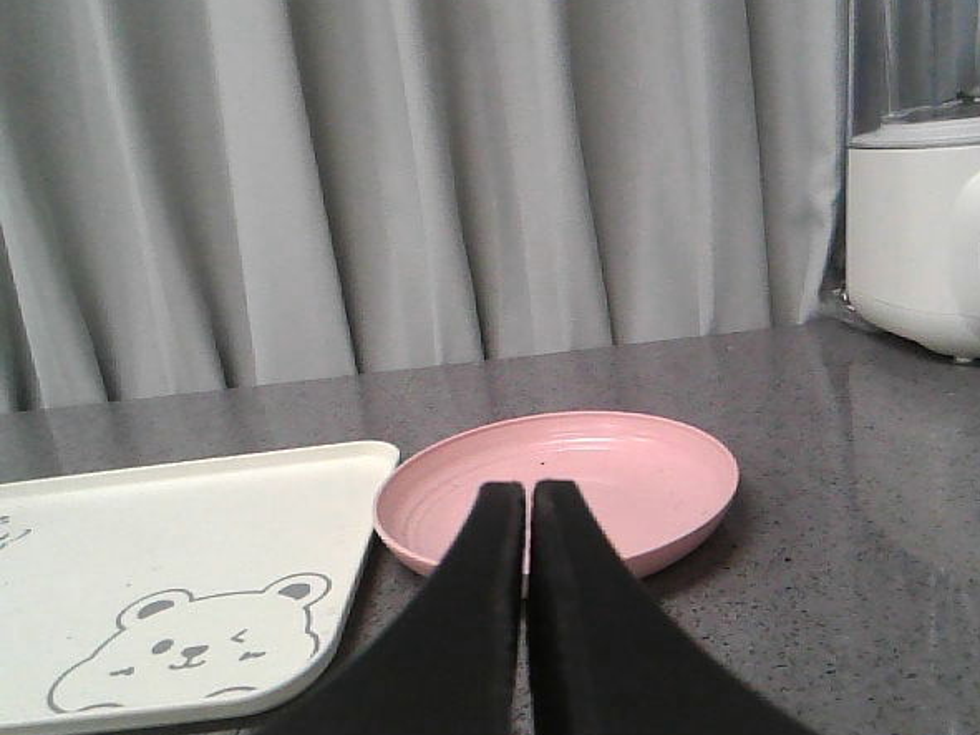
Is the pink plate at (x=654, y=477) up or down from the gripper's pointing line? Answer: down
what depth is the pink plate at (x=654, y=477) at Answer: 489 millimeters
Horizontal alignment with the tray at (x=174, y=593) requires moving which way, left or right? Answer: left
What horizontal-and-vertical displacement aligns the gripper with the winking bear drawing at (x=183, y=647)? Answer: left by 156 millimeters, down by 197 millimeters
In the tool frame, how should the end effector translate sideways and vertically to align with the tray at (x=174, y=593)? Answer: left by 181 millimeters, down by 206 millimeters
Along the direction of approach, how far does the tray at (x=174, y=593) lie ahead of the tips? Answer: 252 millimeters
